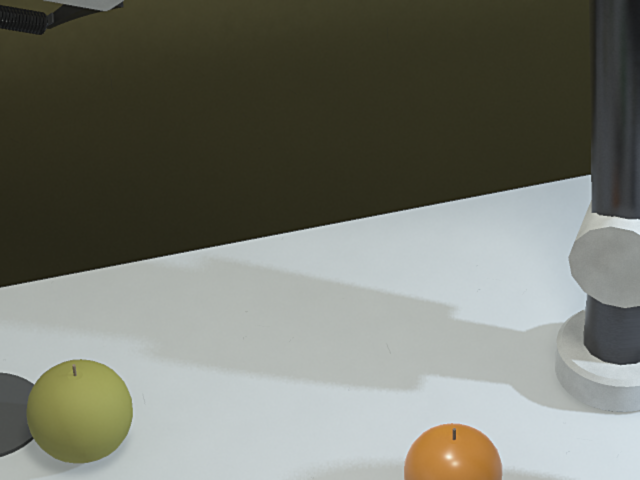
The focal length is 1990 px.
Pixel <196, 346>: less than 70 centimetres from camera? -> no
I need the actual distance from pixel <437, 472> to pixel <196, 346>, not the on-screen one. -> About 29 centimetres, straight-line.
Of pixel <434, 93> and pixel <17, 433>, which sits deeper in the scene? -> It would be pixel <434, 93>.
camera to pixel <437, 472> distance pls -> About 146 centimetres from the camera.
How far from the camera would you say pixel <532, 473> is? -> About 154 centimetres.
